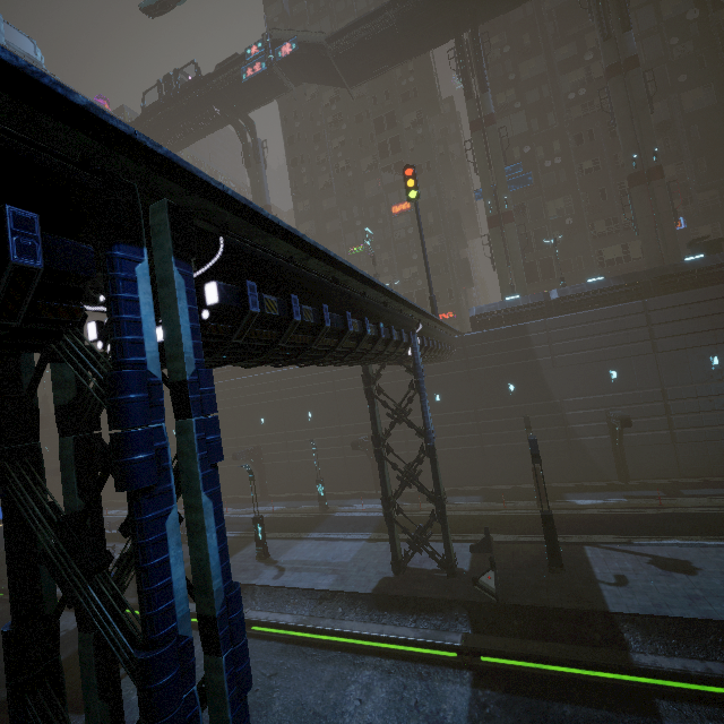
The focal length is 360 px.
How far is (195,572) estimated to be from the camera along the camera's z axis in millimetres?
4668

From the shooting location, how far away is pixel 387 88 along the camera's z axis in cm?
4169

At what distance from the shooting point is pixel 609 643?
482 inches

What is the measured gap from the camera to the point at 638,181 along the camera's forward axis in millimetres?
27969

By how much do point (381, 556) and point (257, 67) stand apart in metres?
41.8

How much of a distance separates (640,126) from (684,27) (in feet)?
47.5

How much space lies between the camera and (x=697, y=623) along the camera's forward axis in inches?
463

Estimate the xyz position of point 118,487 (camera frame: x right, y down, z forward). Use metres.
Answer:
(-2.62, 1.34, 3.89)

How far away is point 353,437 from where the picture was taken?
32.3m

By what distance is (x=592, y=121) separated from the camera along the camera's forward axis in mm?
35094

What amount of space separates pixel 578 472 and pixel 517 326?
1131cm

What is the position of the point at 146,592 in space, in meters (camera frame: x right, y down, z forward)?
(-2.32, 2.48, 3.89)

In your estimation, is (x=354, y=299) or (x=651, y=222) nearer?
(x=354, y=299)

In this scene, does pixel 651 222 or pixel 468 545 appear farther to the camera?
pixel 651 222

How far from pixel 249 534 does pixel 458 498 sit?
15.2m

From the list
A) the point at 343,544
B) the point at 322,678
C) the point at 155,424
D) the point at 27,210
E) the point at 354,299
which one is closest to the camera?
the point at 27,210

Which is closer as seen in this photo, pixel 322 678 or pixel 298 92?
pixel 322 678

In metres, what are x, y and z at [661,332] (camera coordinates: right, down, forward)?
(19.79, -1.98, 23.94)

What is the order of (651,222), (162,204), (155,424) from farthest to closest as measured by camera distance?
1. (651,222)
2. (162,204)
3. (155,424)

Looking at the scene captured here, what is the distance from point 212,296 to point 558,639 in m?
15.9

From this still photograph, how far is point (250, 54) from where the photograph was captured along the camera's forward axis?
34.0m

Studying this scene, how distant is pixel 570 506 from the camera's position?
71.9 feet

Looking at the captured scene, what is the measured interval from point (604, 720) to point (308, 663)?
9.79 m
